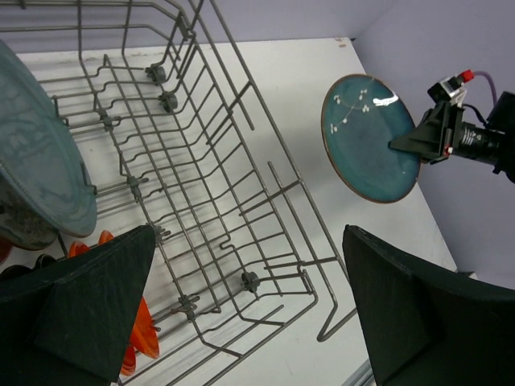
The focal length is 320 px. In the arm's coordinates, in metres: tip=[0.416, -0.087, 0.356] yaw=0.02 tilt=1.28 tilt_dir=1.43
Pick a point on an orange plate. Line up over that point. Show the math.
Orange plate: pixel (147, 347)
Where the gripper would land: (134, 285)
Gap right in the image ≈ 0.001 m
Gap up in the image ≈ -0.069 m
Image right, in the arm's axes = (cos(yaw), sin(yaw)) = (cos(0.02), sin(0.02)) = (1.000, 0.020)
Image up, in the arm's axes = (-sin(yaw), cos(yaw)) = (-0.020, 1.000)
Move = gap right × image right + gap up × image up = 0.001 × (1.000, 0.020) + (-0.069) × (-0.020, 1.000) = (0.002, -0.069) m
New position = tip + move = (0.416, -0.087) + (0.002, -0.069) = (0.418, -0.156) m
Distance to move = √(0.002² + (-0.069)²) = 0.069 m
Already lined up (within 0.02 m)? 0.069 ≥ 0.02, so no
